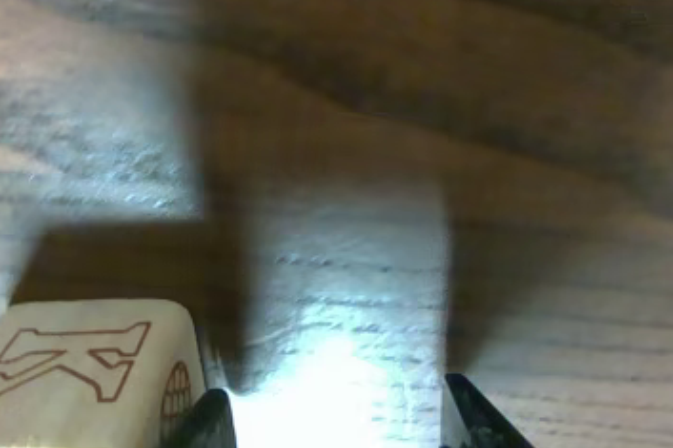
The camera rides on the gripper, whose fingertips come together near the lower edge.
<question>Is the gripper more to the left than the yellow-edged block seen at <79, 386> is? Answer in JSON.</question>
<answer>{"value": false}</answer>
<question>Looking at the wrist camera feed, what's the up/down separation between the yellow-edged block seen at <79, 386> and the gripper's pointing line, in inches? Answer in JSON. Use signs: + is down.</question>
<answer>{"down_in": -0.7}</answer>
